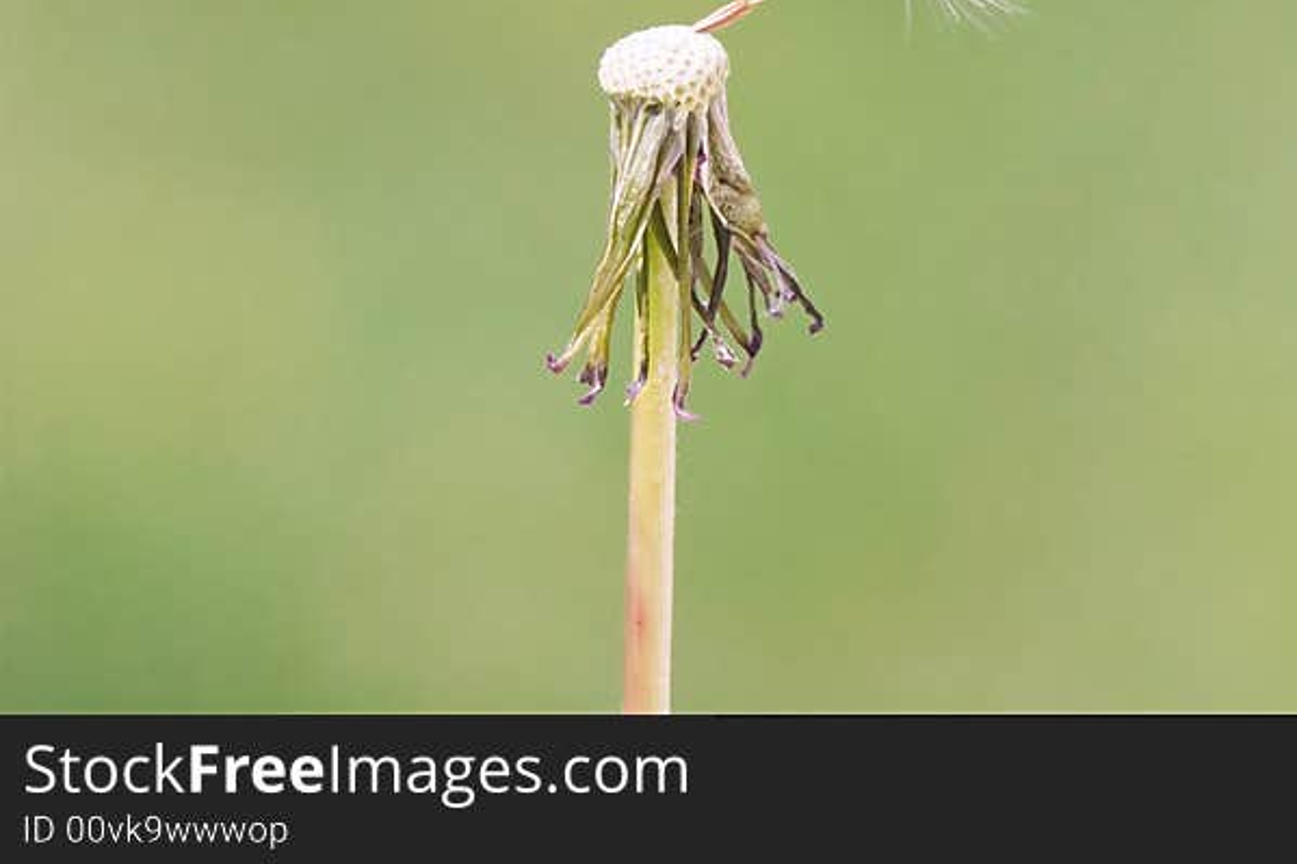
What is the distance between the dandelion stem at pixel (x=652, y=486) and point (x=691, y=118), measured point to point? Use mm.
30 mm.

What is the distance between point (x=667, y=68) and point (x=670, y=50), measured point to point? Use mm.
2 mm.

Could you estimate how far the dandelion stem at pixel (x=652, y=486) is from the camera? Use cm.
21.6 cm.

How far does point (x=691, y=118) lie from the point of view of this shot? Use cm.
22.3 cm.

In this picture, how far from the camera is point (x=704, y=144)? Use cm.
22.5 cm.

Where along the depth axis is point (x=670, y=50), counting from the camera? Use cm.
22.3 cm.

